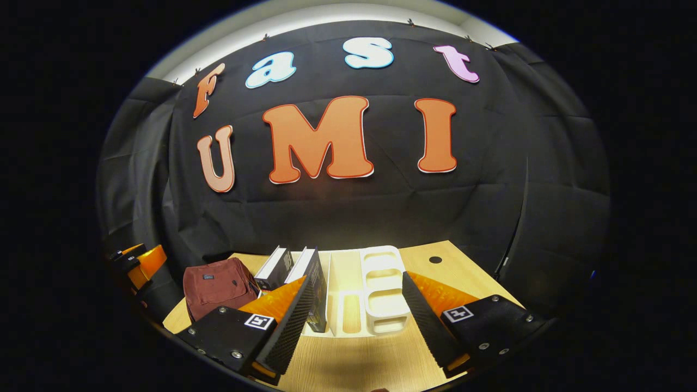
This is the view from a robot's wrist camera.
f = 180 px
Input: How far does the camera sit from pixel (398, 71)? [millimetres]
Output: 418 mm
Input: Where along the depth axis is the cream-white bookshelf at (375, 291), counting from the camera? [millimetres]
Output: 324 mm
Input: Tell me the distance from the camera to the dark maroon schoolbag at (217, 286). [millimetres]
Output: 385 mm
